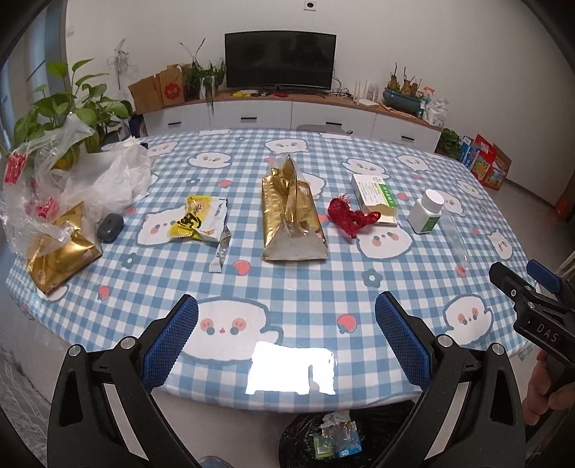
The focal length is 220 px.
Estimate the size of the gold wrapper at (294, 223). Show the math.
Physical span ~ 12.5 cm
Endpoints: (294, 165), (295, 260)
Span in the image = sqrt((295 - 294)**2 + (260 - 165)**2) = 95 px
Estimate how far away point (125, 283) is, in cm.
24.2
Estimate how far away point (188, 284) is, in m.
0.25
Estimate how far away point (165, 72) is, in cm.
100.8
